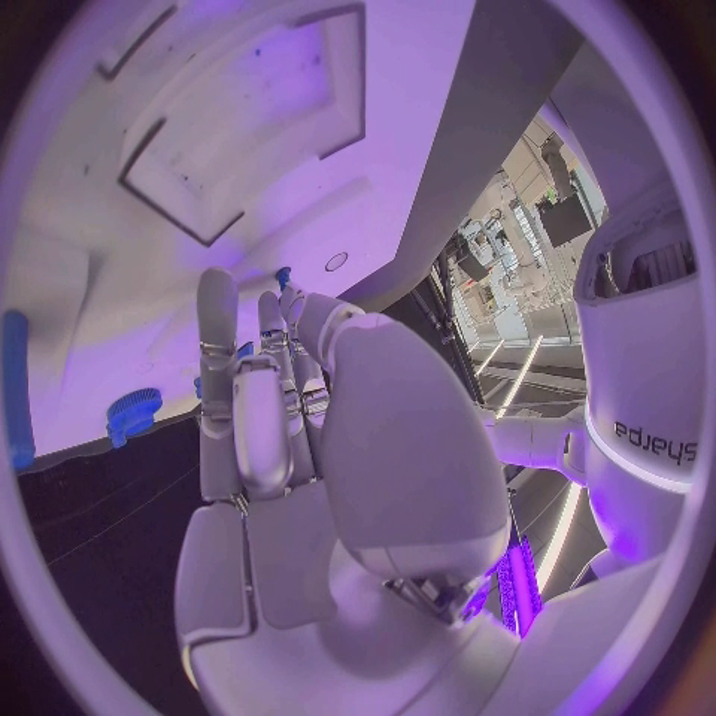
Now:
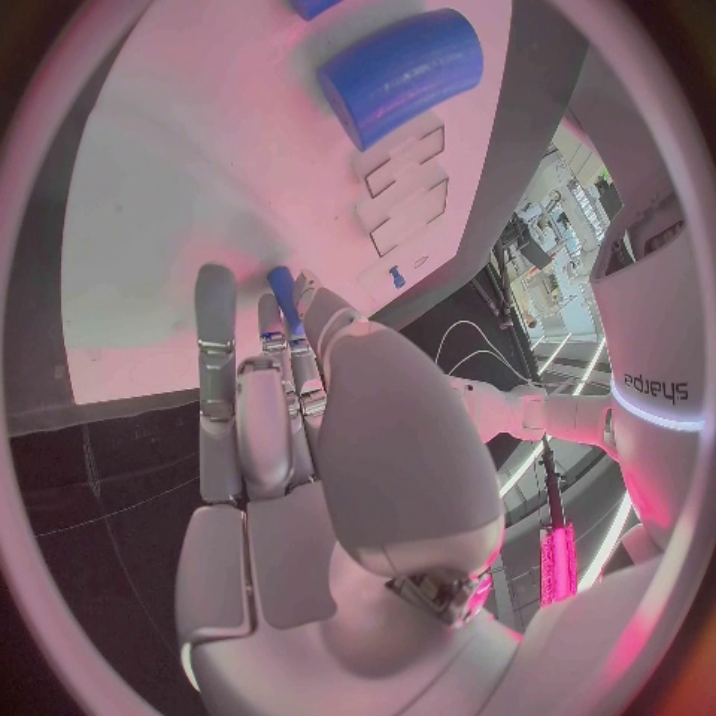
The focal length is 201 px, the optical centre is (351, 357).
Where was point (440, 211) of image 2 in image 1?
[363, 138]
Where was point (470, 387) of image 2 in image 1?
hidden
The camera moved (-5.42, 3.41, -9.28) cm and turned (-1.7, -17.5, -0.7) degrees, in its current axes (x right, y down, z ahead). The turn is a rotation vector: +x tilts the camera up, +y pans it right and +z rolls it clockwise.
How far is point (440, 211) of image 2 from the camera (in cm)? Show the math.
In image 1: (363, 138)
Lens distortion: too large to triangulate
Depth by eye ≈ 14.4 cm
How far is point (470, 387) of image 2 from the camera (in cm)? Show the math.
In image 1: hidden, so can't triangulate
Depth by eye ≈ 37.4 cm
